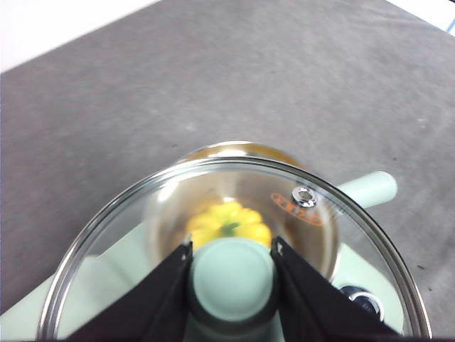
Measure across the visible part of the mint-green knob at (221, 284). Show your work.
Physical span ≈ 2.6 cm
Opposite edges: (189, 284), (274, 284)
Span in pixels = 274 − 189 = 85 px
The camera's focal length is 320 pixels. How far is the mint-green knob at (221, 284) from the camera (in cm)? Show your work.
Depth = focal length × physical span / span in pixels = 320 × 2.6 / 85 = 9.8 cm
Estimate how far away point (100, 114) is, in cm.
47.8
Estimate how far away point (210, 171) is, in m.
0.172
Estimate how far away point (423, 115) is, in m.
0.532
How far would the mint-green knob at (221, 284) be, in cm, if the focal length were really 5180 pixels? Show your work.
Depth = focal length × physical span / span in pixels = 5180 × 2.6 / 85 = 158.4 cm
